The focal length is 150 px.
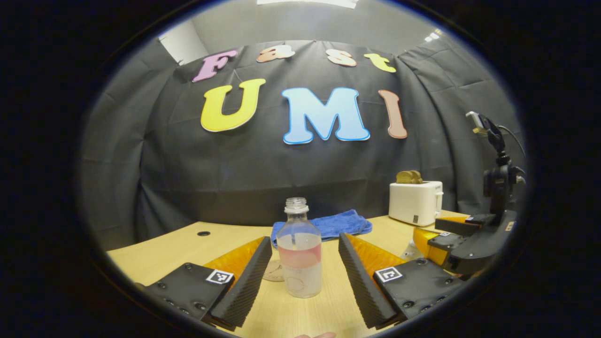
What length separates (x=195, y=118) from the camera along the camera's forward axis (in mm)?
604

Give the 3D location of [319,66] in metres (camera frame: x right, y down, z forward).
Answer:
(0.113, -0.695, 0.666)

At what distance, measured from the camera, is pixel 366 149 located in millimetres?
631

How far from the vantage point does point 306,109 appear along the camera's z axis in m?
0.63

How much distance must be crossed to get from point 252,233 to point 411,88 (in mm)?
1371

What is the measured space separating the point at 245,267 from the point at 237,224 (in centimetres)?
63.0

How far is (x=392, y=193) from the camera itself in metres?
0.56

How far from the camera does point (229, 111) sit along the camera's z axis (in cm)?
61.9

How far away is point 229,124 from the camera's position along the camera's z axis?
61.3cm

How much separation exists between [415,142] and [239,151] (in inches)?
36.42

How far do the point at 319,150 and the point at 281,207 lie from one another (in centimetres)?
31.6

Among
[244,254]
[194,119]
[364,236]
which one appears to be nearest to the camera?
[244,254]

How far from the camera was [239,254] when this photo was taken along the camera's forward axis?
0.10 metres

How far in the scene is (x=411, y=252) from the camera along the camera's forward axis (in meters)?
0.18

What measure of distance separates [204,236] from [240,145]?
18.64 inches

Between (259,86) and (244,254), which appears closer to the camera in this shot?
(244,254)

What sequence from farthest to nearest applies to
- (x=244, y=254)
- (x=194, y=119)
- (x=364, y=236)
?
(x=194, y=119)
(x=364, y=236)
(x=244, y=254)

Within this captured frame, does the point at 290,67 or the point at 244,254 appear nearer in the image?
the point at 244,254

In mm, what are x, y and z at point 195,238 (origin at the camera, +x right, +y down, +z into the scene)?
(-421, 302, 435)

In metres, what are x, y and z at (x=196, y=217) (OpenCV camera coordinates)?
(-0.548, 0.270, 0.616)

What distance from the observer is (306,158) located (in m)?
0.62

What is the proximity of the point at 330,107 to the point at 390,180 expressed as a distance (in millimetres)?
489

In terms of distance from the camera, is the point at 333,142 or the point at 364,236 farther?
the point at 333,142
